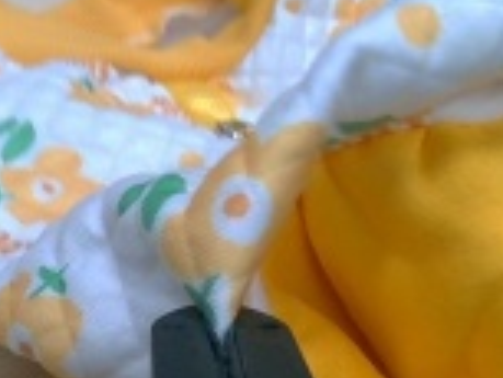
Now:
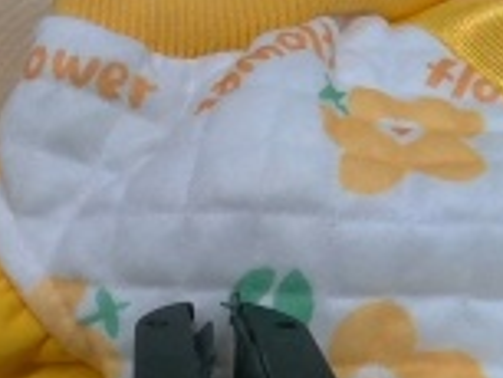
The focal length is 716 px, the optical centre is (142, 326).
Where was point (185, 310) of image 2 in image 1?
moved
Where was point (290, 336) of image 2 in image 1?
on the gripper
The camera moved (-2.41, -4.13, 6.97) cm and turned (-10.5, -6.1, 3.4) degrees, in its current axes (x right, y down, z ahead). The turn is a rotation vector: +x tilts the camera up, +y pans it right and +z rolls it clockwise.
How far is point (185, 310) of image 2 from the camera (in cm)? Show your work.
Match in image 1: it moved, so can't triangulate
Depth by eye: about 9.7 cm
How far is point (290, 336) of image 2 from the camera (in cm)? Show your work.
Match in image 1: it moves with the camera, so can't triangulate
Depth by eye: about 8.9 cm
